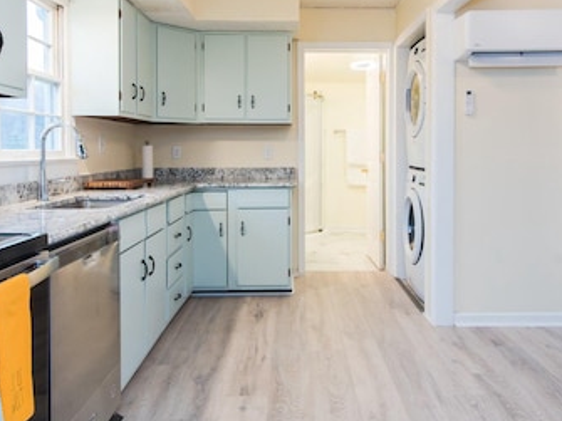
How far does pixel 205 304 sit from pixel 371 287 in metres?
1.37

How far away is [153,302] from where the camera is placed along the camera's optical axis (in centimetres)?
266

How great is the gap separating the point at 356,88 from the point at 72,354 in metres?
5.75

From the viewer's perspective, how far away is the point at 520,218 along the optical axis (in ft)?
9.54

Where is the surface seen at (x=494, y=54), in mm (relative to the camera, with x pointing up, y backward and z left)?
(985, -2683, -1347)

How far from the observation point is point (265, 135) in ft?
13.3

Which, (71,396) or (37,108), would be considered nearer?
(71,396)

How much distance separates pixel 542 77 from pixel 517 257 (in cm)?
118

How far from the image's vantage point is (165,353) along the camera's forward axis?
8.99 ft

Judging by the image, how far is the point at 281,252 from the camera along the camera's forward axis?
12.0 feet

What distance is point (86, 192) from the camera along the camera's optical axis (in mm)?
2902

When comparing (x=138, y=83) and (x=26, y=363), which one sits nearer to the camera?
(x=26, y=363)

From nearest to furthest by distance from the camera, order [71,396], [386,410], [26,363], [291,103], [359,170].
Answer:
1. [26,363]
2. [71,396]
3. [386,410]
4. [291,103]
5. [359,170]

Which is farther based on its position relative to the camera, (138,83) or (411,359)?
(138,83)

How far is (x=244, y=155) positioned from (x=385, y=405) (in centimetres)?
250

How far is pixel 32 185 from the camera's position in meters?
2.45

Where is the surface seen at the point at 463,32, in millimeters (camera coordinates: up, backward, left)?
(1113, -2652, -1147)

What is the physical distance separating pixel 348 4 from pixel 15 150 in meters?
2.83

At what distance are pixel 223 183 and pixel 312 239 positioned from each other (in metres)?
2.45

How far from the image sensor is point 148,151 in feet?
12.2

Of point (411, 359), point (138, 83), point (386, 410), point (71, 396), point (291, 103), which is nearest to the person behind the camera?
point (71, 396)

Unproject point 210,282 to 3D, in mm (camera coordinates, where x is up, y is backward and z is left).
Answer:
(-538, -3675, 536)

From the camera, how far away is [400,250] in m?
4.07
